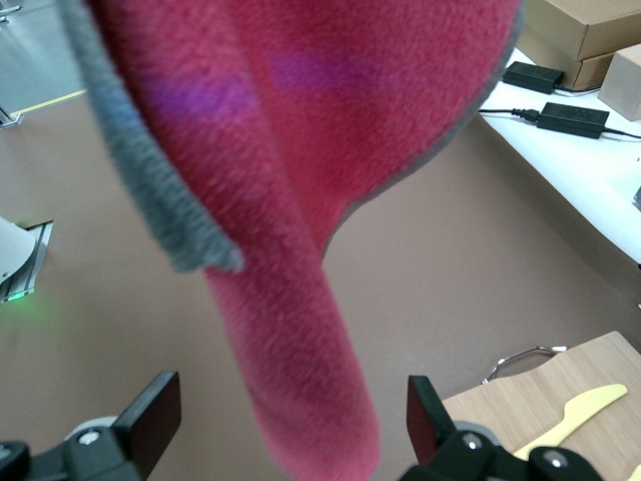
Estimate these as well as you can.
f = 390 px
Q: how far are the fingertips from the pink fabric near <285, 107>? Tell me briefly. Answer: Roughly 11.0cm.
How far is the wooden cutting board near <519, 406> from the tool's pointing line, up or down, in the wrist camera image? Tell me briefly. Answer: Approximately 15.3cm down.
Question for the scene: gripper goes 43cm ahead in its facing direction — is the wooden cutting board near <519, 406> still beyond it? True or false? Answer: false
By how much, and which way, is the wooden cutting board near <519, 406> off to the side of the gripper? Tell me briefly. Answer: Estimate: 23.2cm to the right.
